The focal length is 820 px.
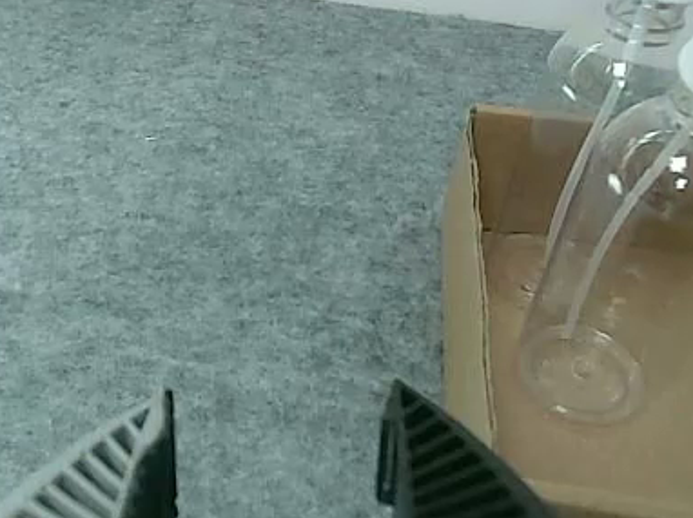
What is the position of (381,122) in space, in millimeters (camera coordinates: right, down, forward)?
(15, -61, 368)

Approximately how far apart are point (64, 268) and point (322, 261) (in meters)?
0.093

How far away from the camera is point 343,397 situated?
0.255 meters

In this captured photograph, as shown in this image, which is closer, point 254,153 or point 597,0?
point 254,153

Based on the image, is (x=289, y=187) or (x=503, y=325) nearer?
(x=503, y=325)

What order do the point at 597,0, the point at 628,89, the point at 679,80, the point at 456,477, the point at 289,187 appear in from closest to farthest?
the point at 456,477
the point at 679,80
the point at 628,89
the point at 289,187
the point at 597,0

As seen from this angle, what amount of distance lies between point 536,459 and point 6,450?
0.155 m

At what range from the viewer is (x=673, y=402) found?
26.7cm

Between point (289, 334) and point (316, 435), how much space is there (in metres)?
0.041

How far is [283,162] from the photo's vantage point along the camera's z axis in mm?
340

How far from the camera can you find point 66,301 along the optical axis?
0.271 m

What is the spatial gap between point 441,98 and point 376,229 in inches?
3.97

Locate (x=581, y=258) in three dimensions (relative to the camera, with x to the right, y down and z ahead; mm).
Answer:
(65, 0, 236)

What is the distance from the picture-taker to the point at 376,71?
0.399 meters

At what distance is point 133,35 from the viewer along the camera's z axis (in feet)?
1.321

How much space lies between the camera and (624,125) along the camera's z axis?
211mm

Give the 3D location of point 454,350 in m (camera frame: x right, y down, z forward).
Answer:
(0.032, 0.027, 0.244)

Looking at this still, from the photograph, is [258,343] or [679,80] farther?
[258,343]

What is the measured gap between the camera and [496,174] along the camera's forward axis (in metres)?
0.296

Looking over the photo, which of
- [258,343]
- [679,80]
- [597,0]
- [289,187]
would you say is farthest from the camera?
[597,0]

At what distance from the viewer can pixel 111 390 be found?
0.247 metres

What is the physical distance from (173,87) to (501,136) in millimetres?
162

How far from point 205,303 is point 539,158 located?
0.400 feet
